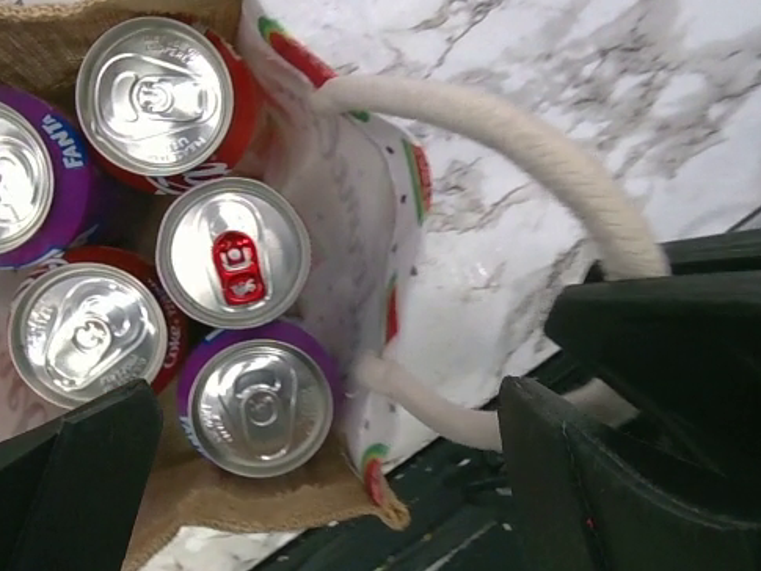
Prompt: Tell me if the red-tab can at (234,253) would slide into a 0.03 metres opening without touching the sides. (yes/no)
Response: no

Prompt: Let me know the depth of the red-tab can at (234,253). Answer in a sentence.
Response: It's roughly 0.208 metres from the lens.

Prompt: Between the red-tab can at (234,253) and the purple can at (261,407), how far is it? Tell me briefly.
Response: Best guess: 0.062 metres.

